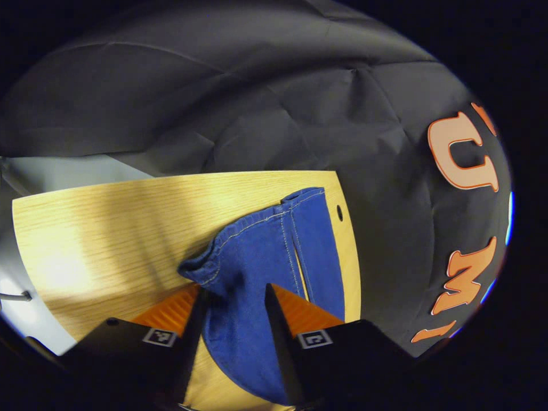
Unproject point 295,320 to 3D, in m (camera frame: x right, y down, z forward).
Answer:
(0.016, 0.075, 0.086)

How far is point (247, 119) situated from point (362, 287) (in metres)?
0.970

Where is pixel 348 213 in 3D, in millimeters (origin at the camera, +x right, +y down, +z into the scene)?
(303, 35, 696)

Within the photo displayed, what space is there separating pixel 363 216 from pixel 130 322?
2.453 ft

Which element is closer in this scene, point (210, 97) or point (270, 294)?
point (270, 294)

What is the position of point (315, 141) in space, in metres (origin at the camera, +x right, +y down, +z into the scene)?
(0.170, -0.280, 0.663)

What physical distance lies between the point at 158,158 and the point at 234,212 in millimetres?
823

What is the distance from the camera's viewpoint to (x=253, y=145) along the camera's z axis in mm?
719

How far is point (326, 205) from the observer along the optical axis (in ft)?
1.463

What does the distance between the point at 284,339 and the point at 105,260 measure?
0.125 meters

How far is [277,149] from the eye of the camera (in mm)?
715

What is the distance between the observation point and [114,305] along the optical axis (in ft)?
0.229

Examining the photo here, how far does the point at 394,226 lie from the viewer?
0.578m

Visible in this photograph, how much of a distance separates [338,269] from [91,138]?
0.944 m

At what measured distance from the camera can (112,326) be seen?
41mm

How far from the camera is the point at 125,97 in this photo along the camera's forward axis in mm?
296

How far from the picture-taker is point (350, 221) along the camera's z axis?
2.276ft

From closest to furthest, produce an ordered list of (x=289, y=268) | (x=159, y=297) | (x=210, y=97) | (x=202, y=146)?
(x=159, y=297)
(x=289, y=268)
(x=210, y=97)
(x=202, y=146)

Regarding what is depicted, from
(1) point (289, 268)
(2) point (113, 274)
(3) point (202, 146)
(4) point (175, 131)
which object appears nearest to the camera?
(2) point (113, 274)

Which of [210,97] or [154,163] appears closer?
[210,97]

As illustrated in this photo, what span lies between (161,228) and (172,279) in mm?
48

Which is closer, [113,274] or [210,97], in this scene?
[113,274]

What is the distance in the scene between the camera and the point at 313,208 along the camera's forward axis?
0.369 m
